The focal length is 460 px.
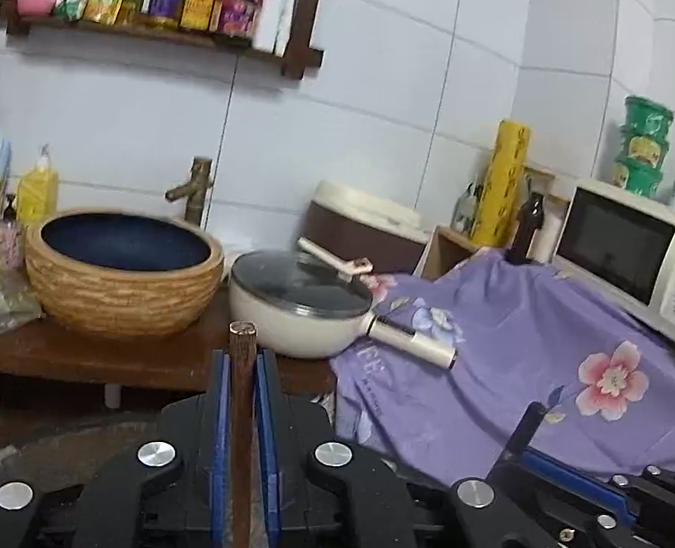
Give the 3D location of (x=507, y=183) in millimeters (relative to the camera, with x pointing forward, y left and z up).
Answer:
(1210, -480, 237)

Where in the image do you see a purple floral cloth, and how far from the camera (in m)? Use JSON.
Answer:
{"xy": [540, 361], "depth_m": 0.944}

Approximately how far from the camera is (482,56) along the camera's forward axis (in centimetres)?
124.8

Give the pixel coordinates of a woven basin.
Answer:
[123, 270]

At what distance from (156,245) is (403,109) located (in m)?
0.743

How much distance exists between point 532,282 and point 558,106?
0.541 meters

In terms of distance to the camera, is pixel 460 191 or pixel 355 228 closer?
pixel 355 228

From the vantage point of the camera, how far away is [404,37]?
1130 millimetres

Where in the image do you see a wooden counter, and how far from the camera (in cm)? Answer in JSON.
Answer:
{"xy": [59, 353], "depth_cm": 63.8}

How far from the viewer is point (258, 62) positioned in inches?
39.61

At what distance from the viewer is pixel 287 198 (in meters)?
1.171

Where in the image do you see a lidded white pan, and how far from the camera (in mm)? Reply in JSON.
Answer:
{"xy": [300, 316], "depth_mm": 785}

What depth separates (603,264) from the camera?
973 millimetres

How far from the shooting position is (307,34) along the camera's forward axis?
986 millimetres

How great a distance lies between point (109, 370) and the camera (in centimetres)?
66.1

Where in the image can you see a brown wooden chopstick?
[241,511]

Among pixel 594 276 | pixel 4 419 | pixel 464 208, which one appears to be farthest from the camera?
pixel 464 208

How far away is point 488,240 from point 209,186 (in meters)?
0.762

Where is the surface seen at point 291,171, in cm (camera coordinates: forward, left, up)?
(114.7, 11.3, 25.7)

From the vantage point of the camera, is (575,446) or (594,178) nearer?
(575,446)

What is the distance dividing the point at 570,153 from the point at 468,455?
0.852 metres

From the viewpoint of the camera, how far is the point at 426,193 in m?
1.345
